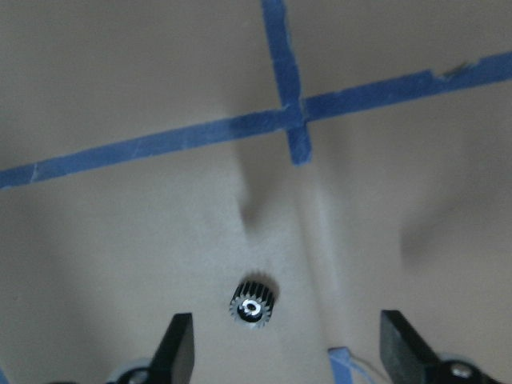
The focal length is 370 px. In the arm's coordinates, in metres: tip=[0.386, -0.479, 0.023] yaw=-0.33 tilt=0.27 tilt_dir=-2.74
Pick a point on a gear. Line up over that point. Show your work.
Gear: at (254, 302)
Going straight down, the gripper lands at: (293, 288)
Offset right in the image ≈ -0.019 m
Offset up in the image ≈ -0.006 m
Image right, in the arm's axes = (cos(yaw), sin(yaw)) = (cos(-0.33), sin(-0.33)) = (0.946, -0.324)
Image up, in the arm's axes = (-sin(yaw), cos(yaw)) = (0.324, 0.946)
Move = offset right × image right + offset up × image up = -0.019 × (0.946, -0.324) + (-0.006) × (0.324, 0.946) = (-0.020, 0.000) m
Target = tip + move = (0.386, -0.479) + (-0.020, 0.000) = (0.366, -0.479) m
Distance to move = √((-0.020)² + 0.000²) = 0.02000 m
Lined up before moving (within 0.02 m)? 0.02000 ≥ 0.02, so no
